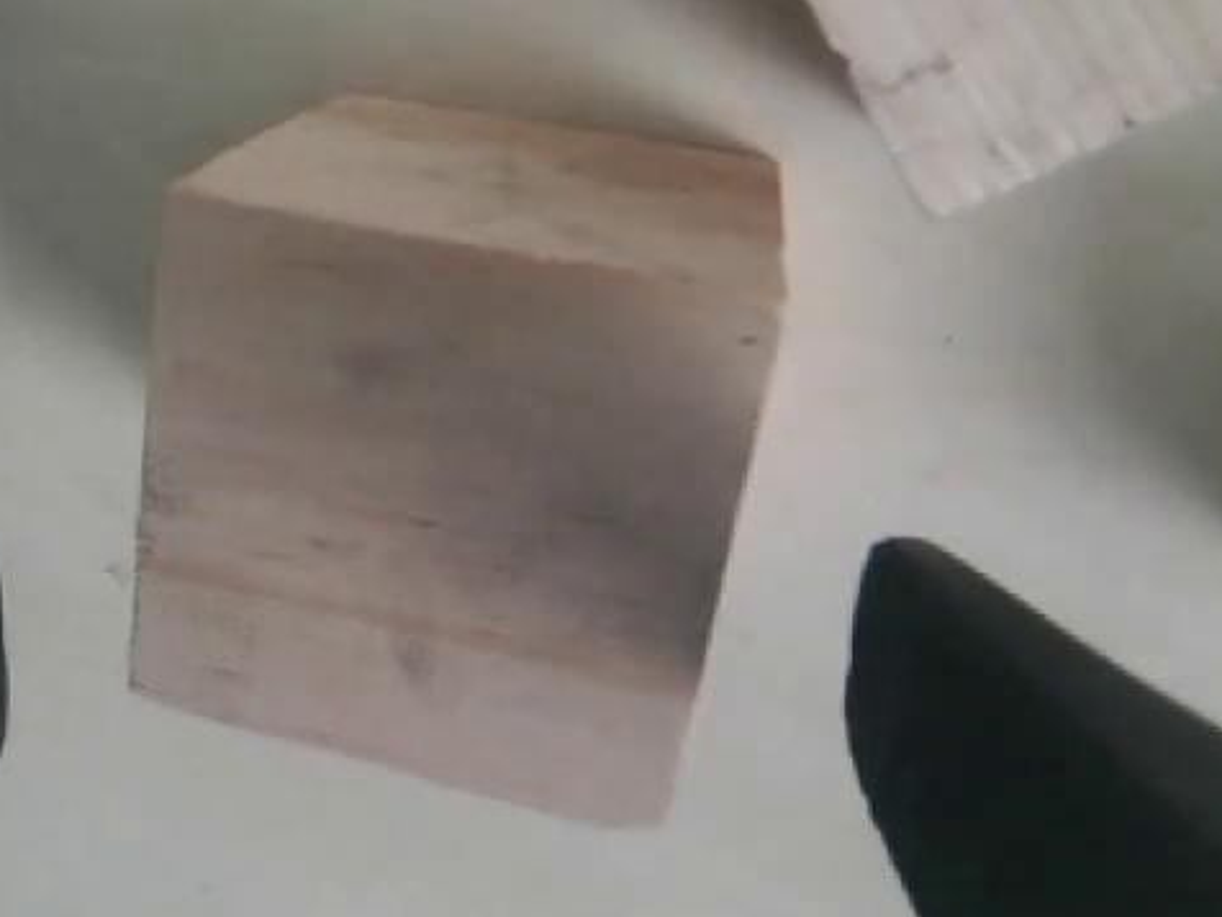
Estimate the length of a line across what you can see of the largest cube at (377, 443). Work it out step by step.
Actual size ≈ 5.8 cm
Edge pixels: (152, 409), (738, 499)
Size in pixels = sqrt((738 - 152)^2 + (499 - 409)^2) = 593 px
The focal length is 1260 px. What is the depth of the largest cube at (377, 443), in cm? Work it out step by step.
Depth = focal length * actual size / size in pixels = 1260 * 5.8 / 593 = 12.3 cm
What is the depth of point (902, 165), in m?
0.117
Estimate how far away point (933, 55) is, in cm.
11.3
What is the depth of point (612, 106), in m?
0.171
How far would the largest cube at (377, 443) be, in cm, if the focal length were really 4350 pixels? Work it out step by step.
Depth = focal length * actual size / size in pixels = 4350 * 5.8 / 593 = 42.5 cm
